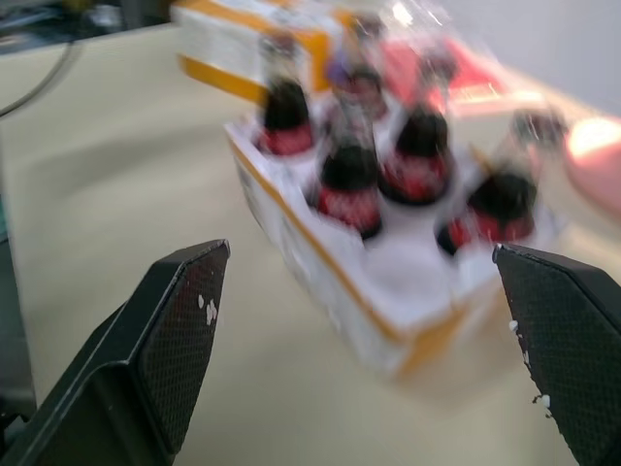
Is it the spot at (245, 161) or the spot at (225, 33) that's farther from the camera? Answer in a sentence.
In this photo, of the spot at (245, 161) and the spot at (225, 33), the more distant one is the spot at (225, 33).
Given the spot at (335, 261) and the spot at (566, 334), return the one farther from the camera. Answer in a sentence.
In terms of distance to the camera, between the spot at (335, 261) and the spot at (566, 334) the larger belongs to the spot at (335, 261).
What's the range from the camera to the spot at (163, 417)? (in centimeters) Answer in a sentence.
The spot at (163, 417) appears at a camera distance of 6.3 centimetres.
